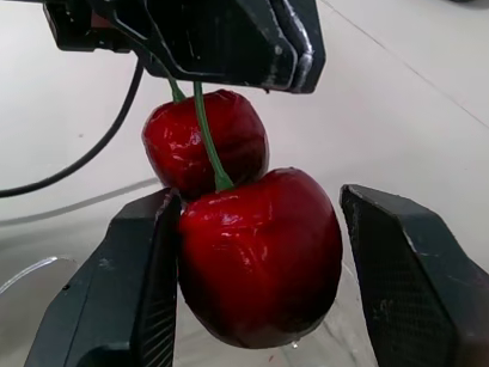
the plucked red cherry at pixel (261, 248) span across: 3.0 cm.
